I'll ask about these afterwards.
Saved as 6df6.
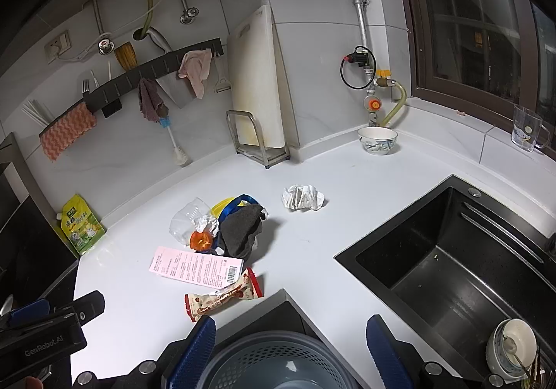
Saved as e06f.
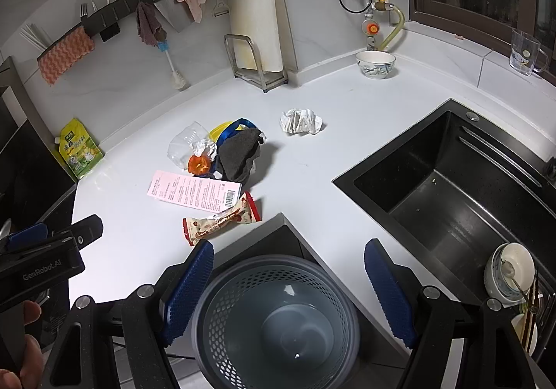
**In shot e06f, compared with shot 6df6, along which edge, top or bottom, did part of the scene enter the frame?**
bottom

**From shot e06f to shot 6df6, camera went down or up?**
up

